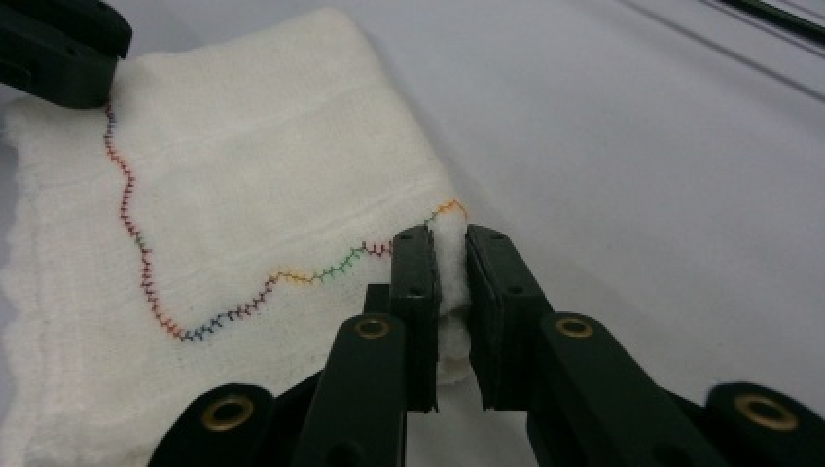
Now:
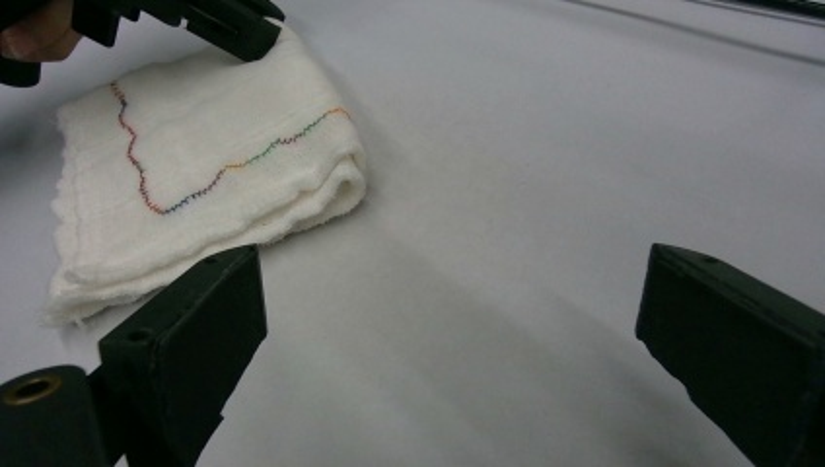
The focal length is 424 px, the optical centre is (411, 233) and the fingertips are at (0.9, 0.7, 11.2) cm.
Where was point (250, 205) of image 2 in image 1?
[323, 355]
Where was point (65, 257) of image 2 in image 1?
[23, 387]
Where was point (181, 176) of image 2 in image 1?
[210, 274]
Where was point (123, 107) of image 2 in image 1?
[111, 124]
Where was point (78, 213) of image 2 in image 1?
[43, 306]
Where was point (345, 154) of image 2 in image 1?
[467, 302]
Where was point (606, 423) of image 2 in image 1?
out of view
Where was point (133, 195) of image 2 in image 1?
[132, 292]
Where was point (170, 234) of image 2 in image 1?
[196, 381]
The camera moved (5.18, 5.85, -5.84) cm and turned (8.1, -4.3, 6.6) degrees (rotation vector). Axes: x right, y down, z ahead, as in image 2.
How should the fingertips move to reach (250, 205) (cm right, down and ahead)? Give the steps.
Same point in image 1: (323, 355)
Lens distortion: small
With the camera's turn undone = (323, 355) rotated by (-8.1, 4.3, -6.6) degrees = (371, 429)
Disparity in y = 429 - 205 = 224 px
Pixels from centre = 429 - 233 = 196 px
Depth = (focal length · move down - pixels from centre · move ahead) / disparity = (424 · 5.85 - 196 · (-5.84)) / 224 = (2480.4 - (-1144.64)) / 224 = 3625.04 / 224 = 16.2 cm
Right of the camera = (x - centre x) · depth / focal length = (250 - 411) · 16.2 / 424 = -6.2 cm
Down from the camera = (y - centre y) · depth / focal length = (205 - 233) · 16.2 / 424 = -1.1 cm
From the fingertips = (right, down, depth) - fingertips = (-6.2, -1.1, 16.2) - (0.9, 0.7, 11.2) = (-7.1, -1.8, 5.0) cm
Between the fingers? no
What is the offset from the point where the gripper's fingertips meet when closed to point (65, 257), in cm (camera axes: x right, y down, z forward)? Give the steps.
Same point in image 1: (23, 387)
Lens distortion: small
With the camera's turn undone = (23, 387) rotated by (-8.1, 4.3, -6.6) degrees = (77, 490)
Disparity in y = 490 - 257 = 233 px
Pixels from centre = 490 - 233 = 257 px
Depth = (focal length · move down - pixels from centre · move ahead) / disparity = (424 · 5.85 - 257 · (-5.84)) / 233 = (2480.4 - (-1500.88)) / 233 = 3981.28 / 233 = 17.1 cm
Right of the camera = (x - centre x) · depth / focal length = (65 - 411) · 17.1 / 424 = -14.0 cm
Down from the camera = (y - centre y) · depth / focal length = (257 - 233) · 17.1 / 424 = 1.0 cm
From the fingertips = (right, down, depth) - fingertips = (-14.0, 1.0, 17.1) - (0.9, 0.7, 11.2) = (-14.9, 0.3, 5.9) cm
Between the fingers? no
